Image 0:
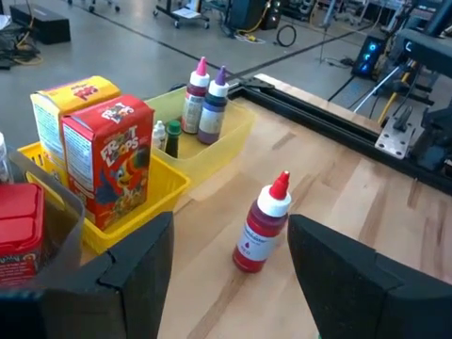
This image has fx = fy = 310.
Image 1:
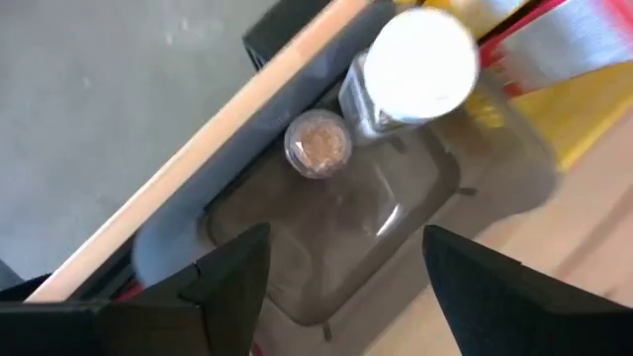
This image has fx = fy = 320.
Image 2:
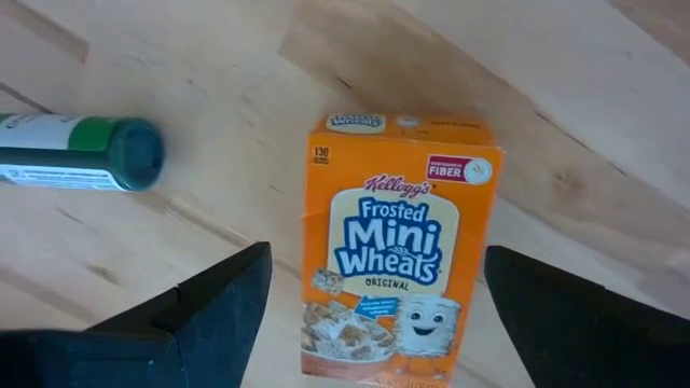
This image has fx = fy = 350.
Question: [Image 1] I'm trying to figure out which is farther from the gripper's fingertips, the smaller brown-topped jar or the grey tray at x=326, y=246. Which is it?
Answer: The grey tray.

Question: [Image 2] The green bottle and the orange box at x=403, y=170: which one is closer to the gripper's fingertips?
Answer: The orange box.

